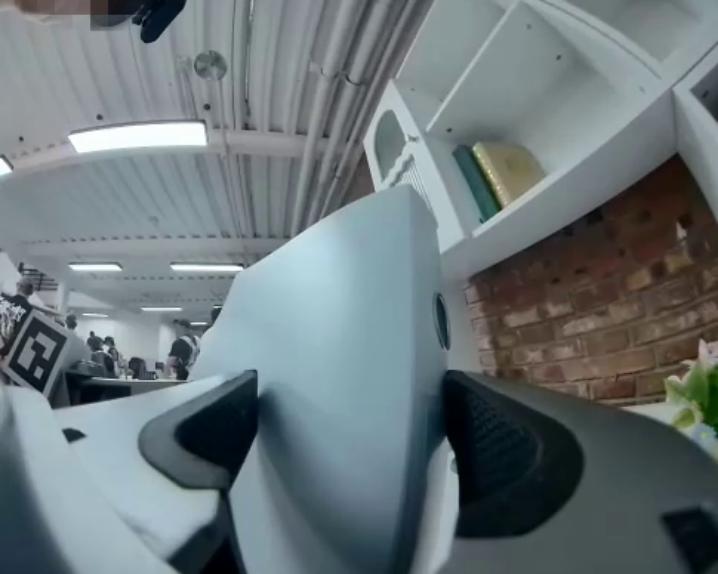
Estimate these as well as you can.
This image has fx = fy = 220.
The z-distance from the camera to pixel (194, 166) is 190.4 cm.
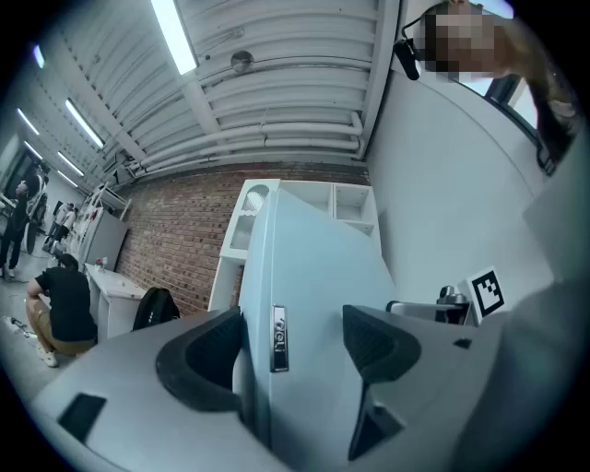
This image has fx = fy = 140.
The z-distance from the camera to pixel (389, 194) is 102.4 cm.
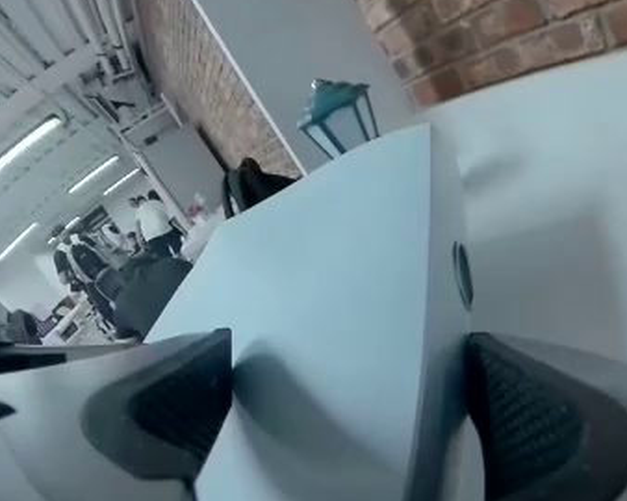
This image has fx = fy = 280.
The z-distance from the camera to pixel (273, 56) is 33.2 cm.
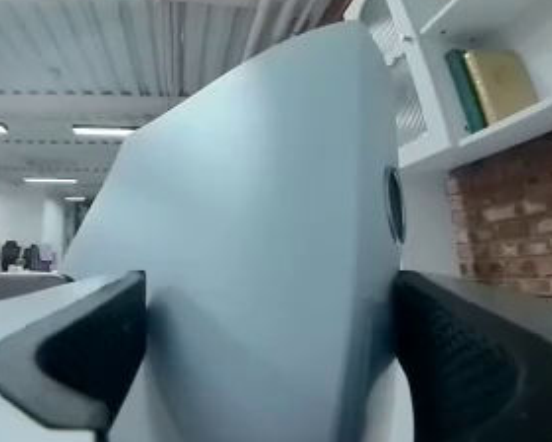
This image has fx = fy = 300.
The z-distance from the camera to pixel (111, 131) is 363.9 cm.
